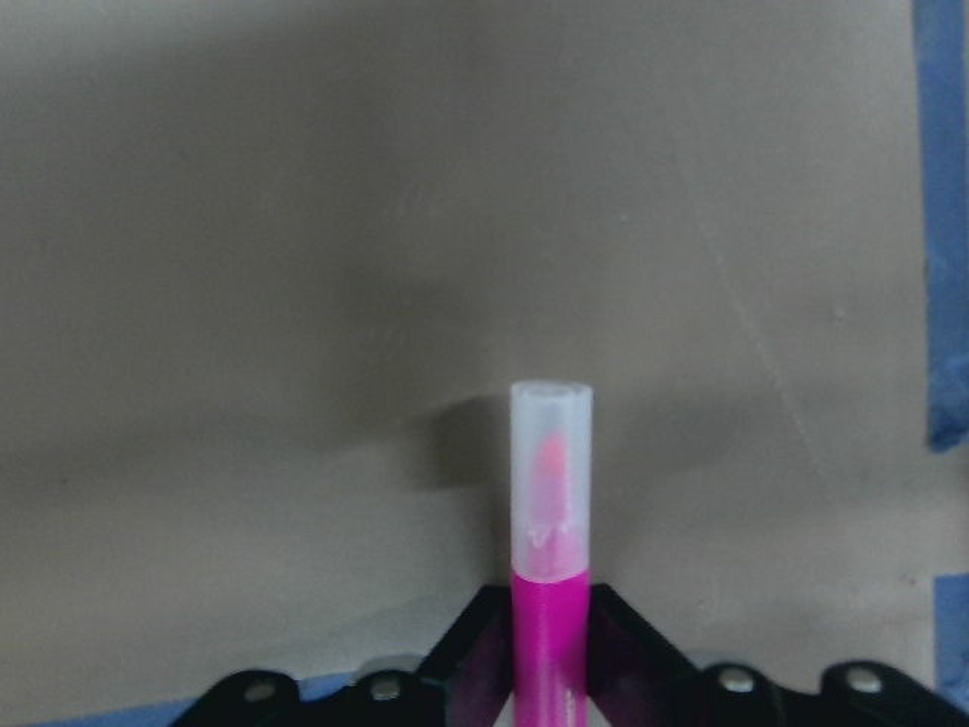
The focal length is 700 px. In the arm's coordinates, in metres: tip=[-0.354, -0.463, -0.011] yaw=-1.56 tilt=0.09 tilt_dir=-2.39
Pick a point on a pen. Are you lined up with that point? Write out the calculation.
Pen: at (545, 583)
Where the gripper would land: (543, 618)
Error right in the image ≈ -0.003 m
Error up in the image ≈ 0.019 m
Image right, in the arm's axes = (cos(yaw), sin(yaw)) = (cos(-1.56), sin(-1.56)) = (0.011, -1.000)
Image up, in the arm's axes = (-sin(yaw), cos(yaw)) = (1.000, 0.011)
Move = error right · image right + error up · image up = -0.003 · (0.011, -1.000) + 0.019 · (1.000, 0.011) = (0.019, 0.003) m
Goal = tip + move = (-0.354, -0.463) + (0.019, 0.003) = (-0.335, -0.460) m
Distance to move = √(0.019² + 0.003²) = 0.019 m
Lined up (within 0.02 m)? 0.019 < 0.02, so yes
